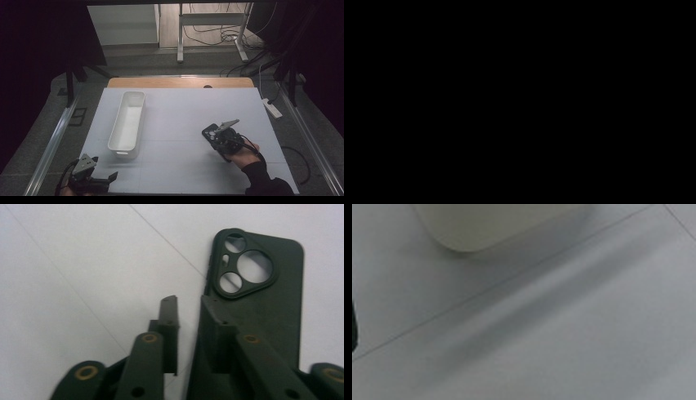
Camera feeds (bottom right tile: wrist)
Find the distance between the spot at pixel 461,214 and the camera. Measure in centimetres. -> 15.1 centimetres.
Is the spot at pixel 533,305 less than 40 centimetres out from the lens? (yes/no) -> Yes.
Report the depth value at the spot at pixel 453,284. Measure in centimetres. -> 17.8 centimetres.
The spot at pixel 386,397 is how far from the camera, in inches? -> 6.2 inches.
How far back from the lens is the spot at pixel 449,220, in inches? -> 6.1 inches.
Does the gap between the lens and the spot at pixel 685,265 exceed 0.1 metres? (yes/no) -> Yes.
